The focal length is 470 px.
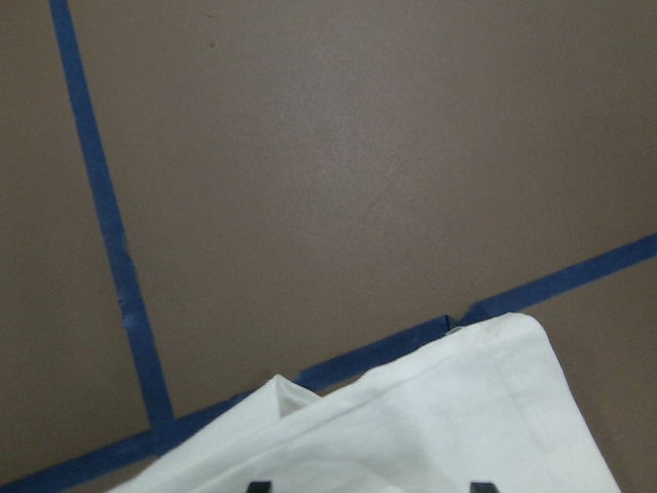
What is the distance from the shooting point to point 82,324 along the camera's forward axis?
20.1 centimetres

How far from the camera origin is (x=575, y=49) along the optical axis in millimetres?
267

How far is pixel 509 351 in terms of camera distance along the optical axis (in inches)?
7.52

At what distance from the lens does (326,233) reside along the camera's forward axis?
221 mm

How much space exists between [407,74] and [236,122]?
0.096m

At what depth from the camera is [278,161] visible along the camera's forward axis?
0.770 ft

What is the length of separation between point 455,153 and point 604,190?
2.94 inches

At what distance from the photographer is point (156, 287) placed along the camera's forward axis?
0.209 meters

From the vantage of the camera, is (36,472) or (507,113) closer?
(36,472)

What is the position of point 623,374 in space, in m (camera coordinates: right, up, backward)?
(0.124, -0.055, -0.199)

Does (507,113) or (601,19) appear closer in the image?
(507,113)

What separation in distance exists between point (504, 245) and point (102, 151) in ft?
0.654

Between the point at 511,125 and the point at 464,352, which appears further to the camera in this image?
the point at 511,125

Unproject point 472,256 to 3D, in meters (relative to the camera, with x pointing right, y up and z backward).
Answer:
(0.066, -0.005, -0.218)

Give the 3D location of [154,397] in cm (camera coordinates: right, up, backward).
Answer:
(-7.1, -6.2, -19.1)

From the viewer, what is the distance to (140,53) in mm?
258

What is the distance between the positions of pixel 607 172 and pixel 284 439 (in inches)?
7.86

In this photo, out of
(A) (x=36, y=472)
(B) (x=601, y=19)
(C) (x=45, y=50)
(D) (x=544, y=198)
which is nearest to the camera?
(A) (x=36, y=472)

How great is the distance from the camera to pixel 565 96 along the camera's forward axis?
0.255 metres

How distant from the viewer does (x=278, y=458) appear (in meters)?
0.181

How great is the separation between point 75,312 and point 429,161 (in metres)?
0.177

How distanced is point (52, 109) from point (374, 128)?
0.540ft

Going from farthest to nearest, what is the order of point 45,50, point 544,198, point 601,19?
point 601,19 → point 45,50 → point 544,198
